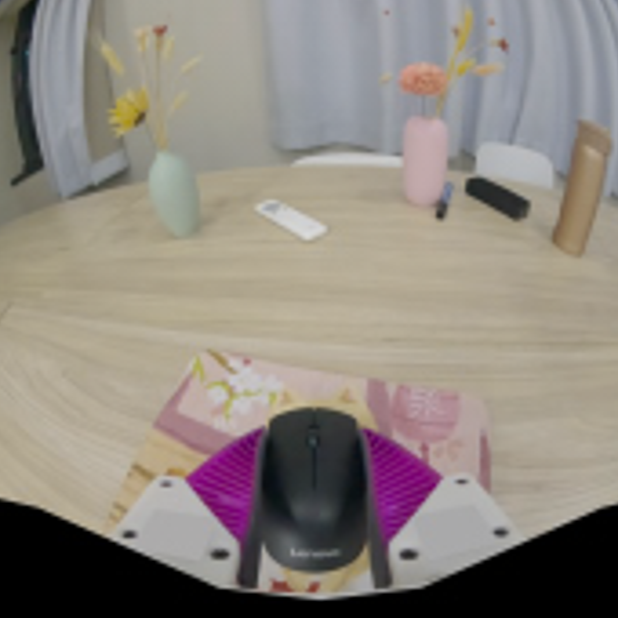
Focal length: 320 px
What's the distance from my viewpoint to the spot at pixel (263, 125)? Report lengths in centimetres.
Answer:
96.7
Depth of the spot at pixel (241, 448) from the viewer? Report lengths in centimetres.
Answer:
12.5
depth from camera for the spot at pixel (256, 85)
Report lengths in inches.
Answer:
33.9
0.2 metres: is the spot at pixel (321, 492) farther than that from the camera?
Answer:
no
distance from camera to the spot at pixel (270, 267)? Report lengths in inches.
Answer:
14.7
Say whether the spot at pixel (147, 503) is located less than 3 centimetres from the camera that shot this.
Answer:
no
